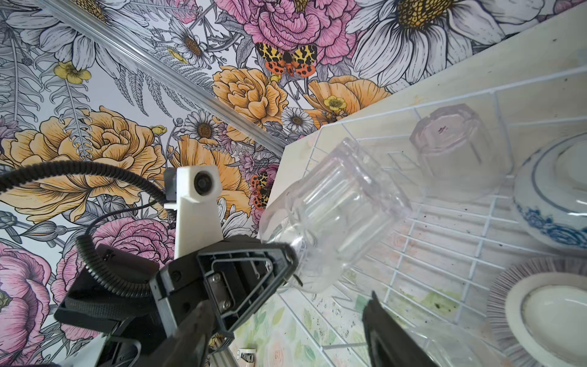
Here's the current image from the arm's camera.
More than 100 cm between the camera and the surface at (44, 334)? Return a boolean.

false

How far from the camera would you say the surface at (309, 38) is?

44.5 cm

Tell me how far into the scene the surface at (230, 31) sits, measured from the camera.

49.3 cm

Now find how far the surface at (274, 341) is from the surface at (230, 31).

70.6 cm

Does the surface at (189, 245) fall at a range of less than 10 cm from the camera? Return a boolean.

false

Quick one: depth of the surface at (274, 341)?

49.5 cm

